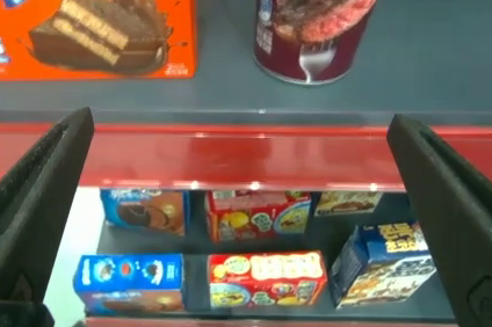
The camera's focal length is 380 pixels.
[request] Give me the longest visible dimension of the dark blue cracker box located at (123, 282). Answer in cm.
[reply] 13.2 cm.
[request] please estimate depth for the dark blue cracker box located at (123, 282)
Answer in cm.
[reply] 46.1 cm.
